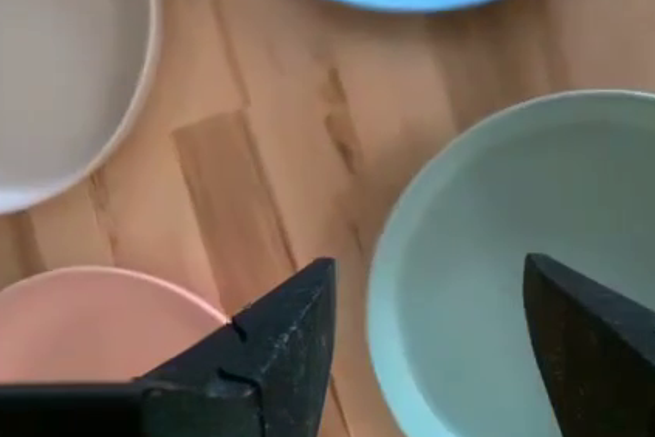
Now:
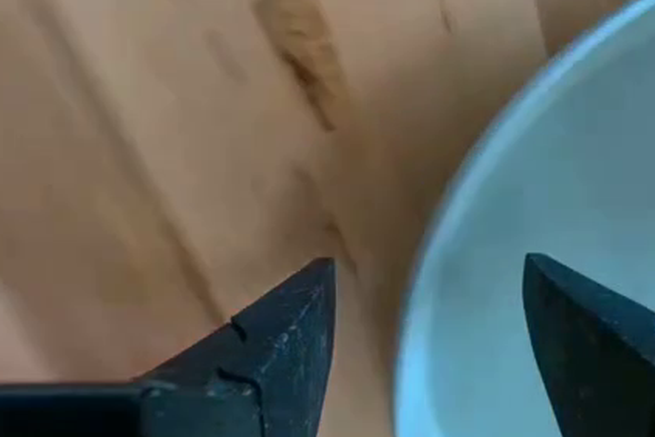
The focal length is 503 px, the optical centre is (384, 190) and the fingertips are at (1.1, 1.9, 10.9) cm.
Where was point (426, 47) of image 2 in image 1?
[400, 139]
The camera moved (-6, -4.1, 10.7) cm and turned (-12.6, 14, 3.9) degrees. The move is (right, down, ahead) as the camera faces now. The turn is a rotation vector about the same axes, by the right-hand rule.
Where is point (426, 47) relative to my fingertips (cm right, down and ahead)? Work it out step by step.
Same point in image 1: (400, 139)
Lens distortion: small
Without the rotation = (400, 139) rotated by (12.6, -14, -3.9) degrees = (265, 23)
Shift in x = 265 - 426 = -161 px
Pixels from centre = 265 - 384 = -119 px
Depth = (focal length · move right - pixels from centre · move ahead) / shift = (503 · (-6) - (-119) · 10.7) / (-161) = (-3018 - (-1273.3)) / (-161) = -1744.7 / (-161) = 10.8 cm
Right of the camera = (x - centre x) · depth / focal length = (426 - 384) · 10.8 / 503 = 0.9 cm
Down from the camera = (y - centre y) · depth / focal length = (47 - 190) · 10.8 / 503 = -3.1 cm
Offset = (right, down, depth) - fingertips = (0.9, -3.1, 10.8) - (1.1, 1.9, 10.9) = (-0.2, -5.0, -0.1) cm
Would closing now pinch that exact spot? no
